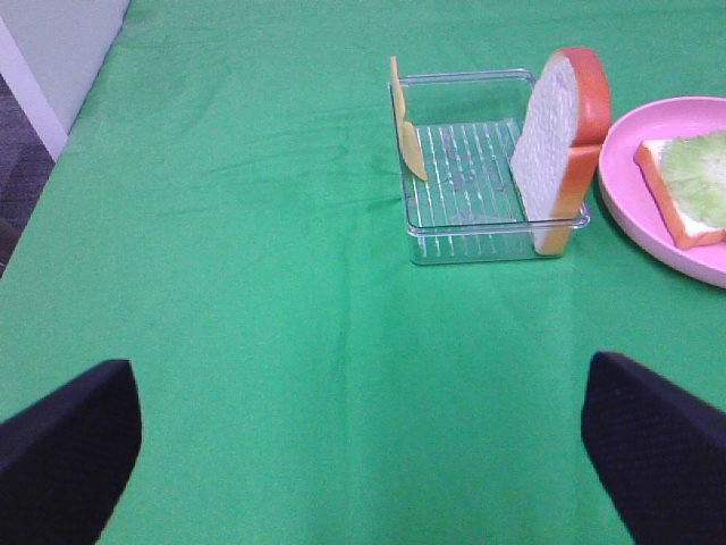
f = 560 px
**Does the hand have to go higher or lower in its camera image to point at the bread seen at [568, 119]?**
up

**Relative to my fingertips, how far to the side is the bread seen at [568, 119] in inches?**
right by 5.5

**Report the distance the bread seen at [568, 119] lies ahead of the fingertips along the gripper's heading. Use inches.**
10.6

